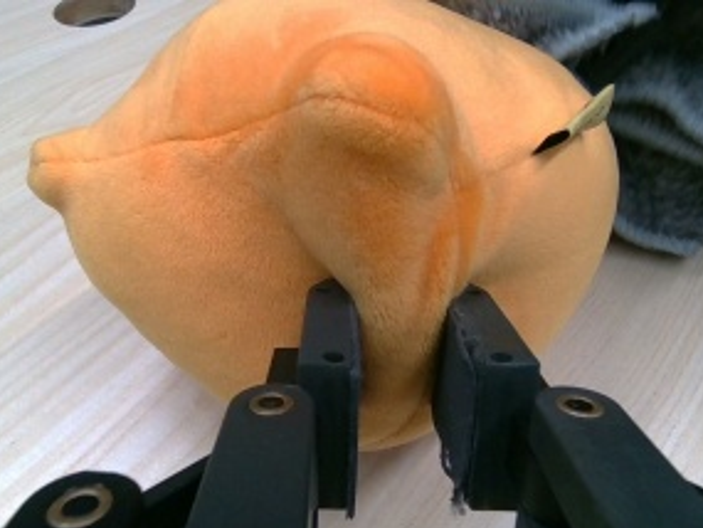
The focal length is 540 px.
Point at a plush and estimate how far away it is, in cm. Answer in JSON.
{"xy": [307, 154], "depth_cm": 8.3}
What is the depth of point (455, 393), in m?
0.086
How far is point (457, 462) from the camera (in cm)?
8.3
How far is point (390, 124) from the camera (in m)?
0.078
